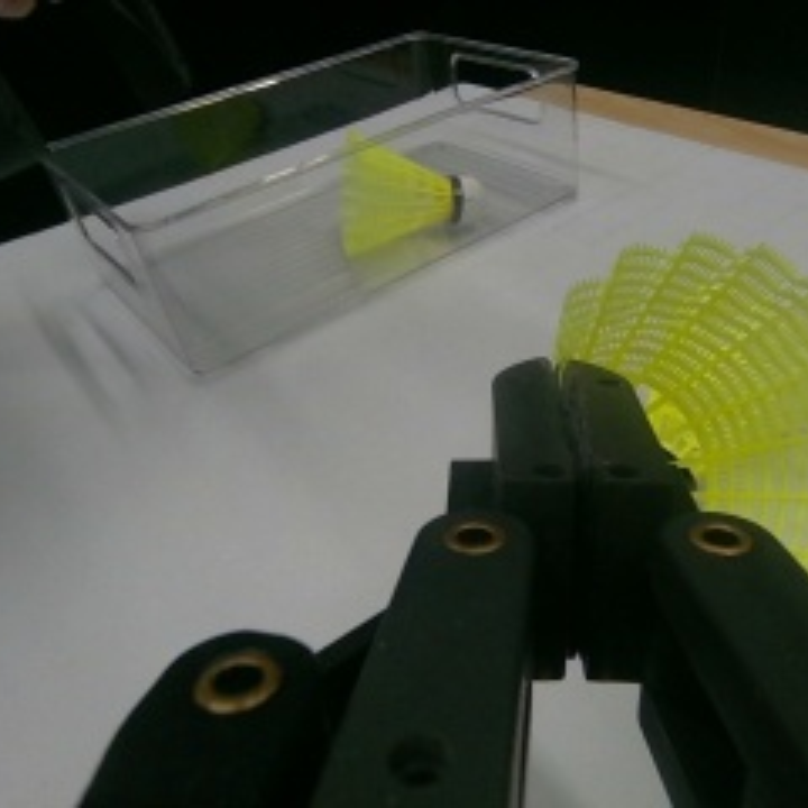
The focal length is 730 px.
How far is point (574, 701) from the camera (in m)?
0.198
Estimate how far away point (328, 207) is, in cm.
33.3
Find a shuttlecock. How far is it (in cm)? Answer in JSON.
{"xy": [402, 196], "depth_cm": 35.9}
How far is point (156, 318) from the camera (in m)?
0.334
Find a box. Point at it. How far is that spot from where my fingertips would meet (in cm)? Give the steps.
Where the fingertips would meet: at (554, 446), depth ≈ 11.2 cm
Box: at (254, 260), depth ≈ 32.2 cm
Ahead = object depth − fingertip depth = 32.2 − 11.2 = 21.0 cm
Right of the fingertips ≈ -11.5 cm
Down from the fingertips ≈ -6.9 cm
Total distance = √(ahead² + right² + down²) = √(21.0² + (-11.5)² + (-6.9)²) = 24.9 cm
